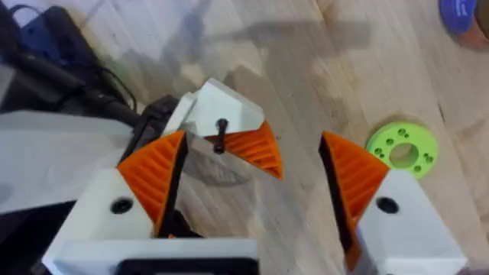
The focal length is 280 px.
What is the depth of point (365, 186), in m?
0.13
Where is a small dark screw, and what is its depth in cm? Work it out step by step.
Location: (221, 124)
Opposite edges: (218, 154), (223, 118)
Apparent size = √((223 − 218)² + (154 − 118)²) = 36 px
Real size ≈ 2.8 cm
Depth = focal length × real size / apparent size = 280 × 2.8 / 36 = 21.8 cm
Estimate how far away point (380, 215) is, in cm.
10.9
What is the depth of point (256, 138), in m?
0.23
